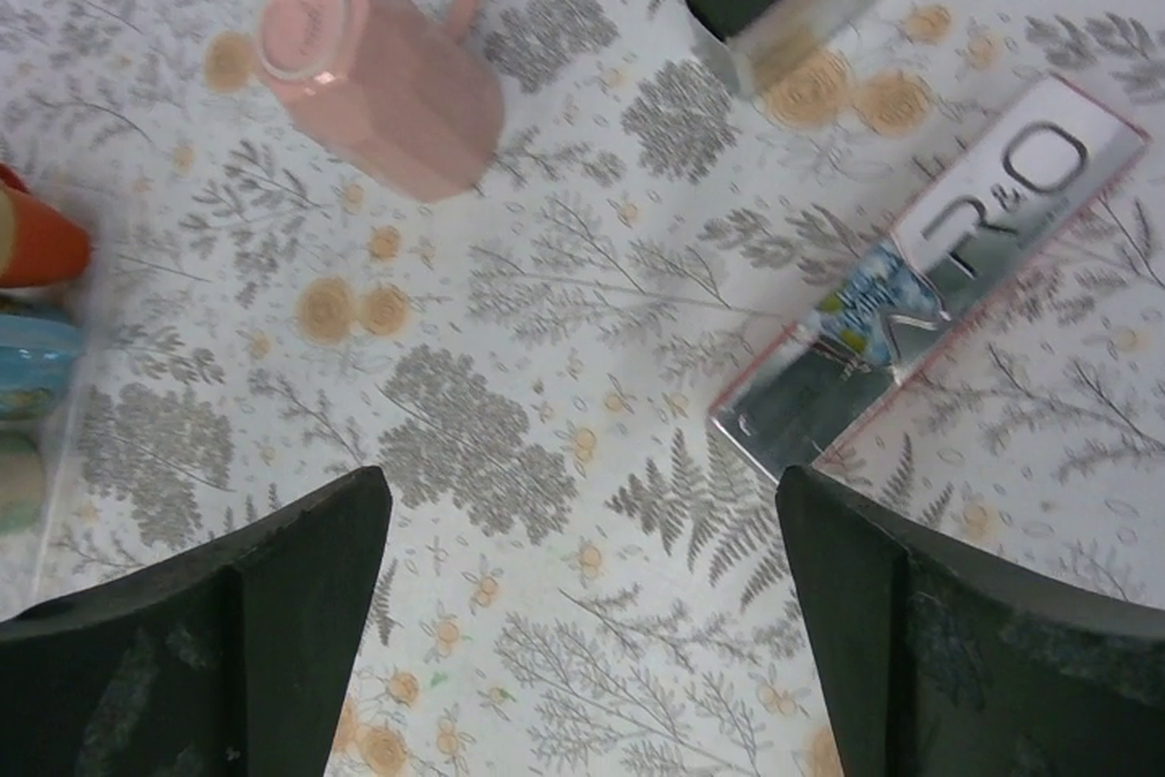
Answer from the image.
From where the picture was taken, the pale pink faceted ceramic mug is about 0.30 metres away.
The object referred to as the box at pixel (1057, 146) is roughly 0.19 metres long.
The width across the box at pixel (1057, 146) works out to 0.05 metres.
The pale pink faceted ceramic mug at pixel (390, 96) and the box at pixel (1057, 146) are 0.27 metres apart.
